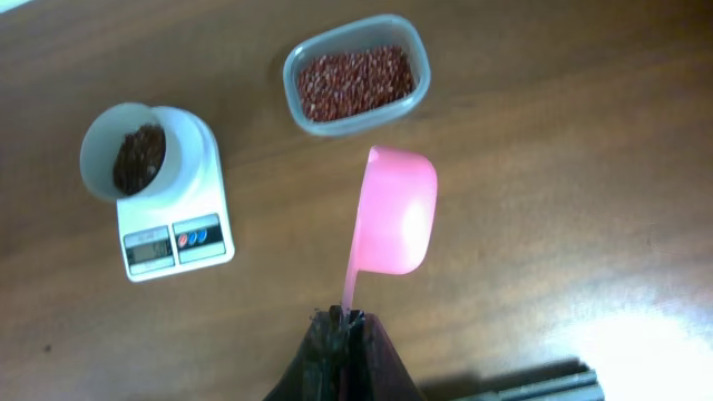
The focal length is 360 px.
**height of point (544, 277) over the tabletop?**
Approx. 0 mm.

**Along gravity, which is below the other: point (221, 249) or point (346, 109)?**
Point (221, 249).

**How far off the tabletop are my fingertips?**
Approx. 349 mm.

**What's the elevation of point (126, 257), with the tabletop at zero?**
Approx. 19 mm.

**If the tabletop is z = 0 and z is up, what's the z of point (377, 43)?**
Approx. 48 mm.

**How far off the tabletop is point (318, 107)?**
Approx. 58 mm.

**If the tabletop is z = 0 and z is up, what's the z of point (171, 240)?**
Approx. 20 mm.

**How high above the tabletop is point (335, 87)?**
Approx. 49 mm.

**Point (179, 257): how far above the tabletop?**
Approx. 17 mm.

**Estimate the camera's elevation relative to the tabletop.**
Approx. 446 mm.

